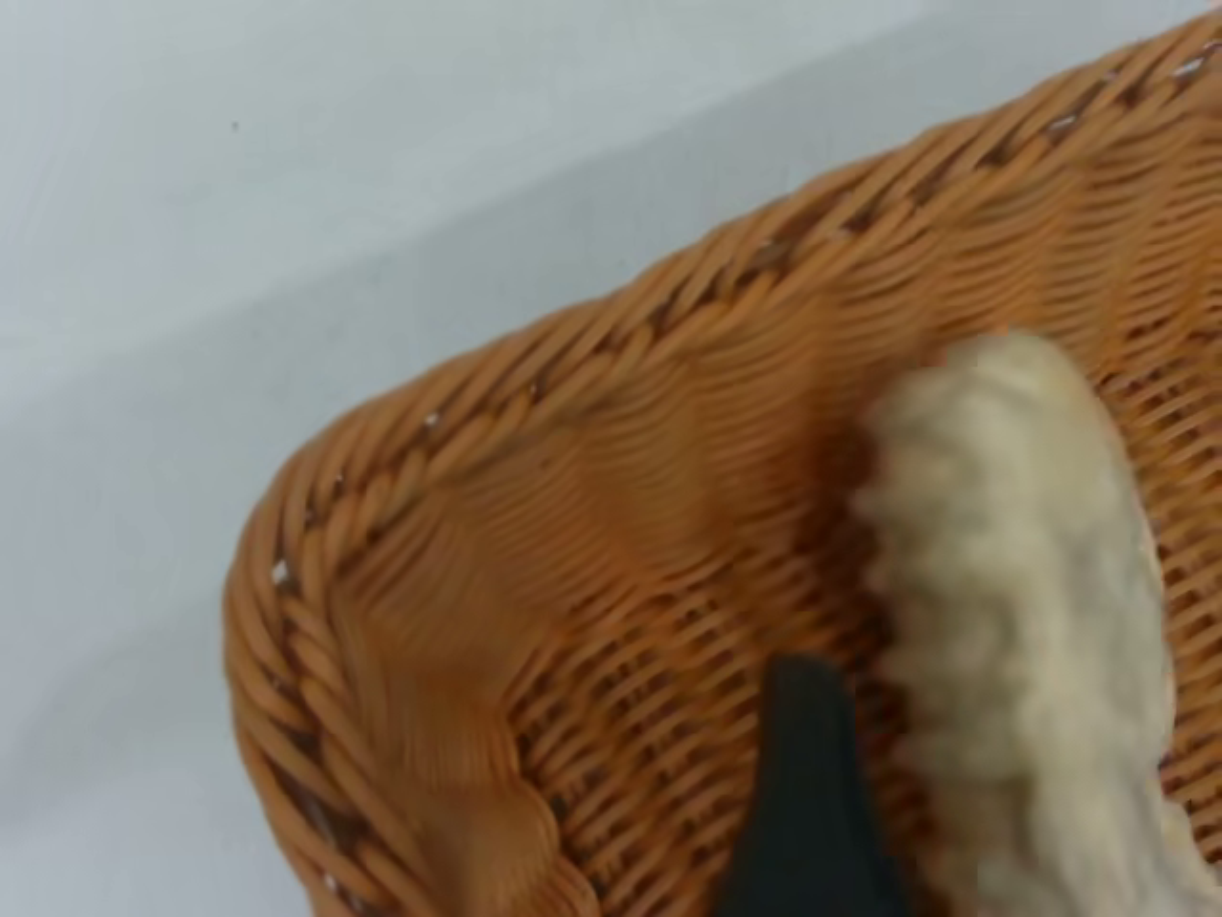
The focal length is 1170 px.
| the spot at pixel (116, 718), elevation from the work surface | 0 in |
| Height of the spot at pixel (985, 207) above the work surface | 4 in |
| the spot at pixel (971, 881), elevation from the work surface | 2 in |
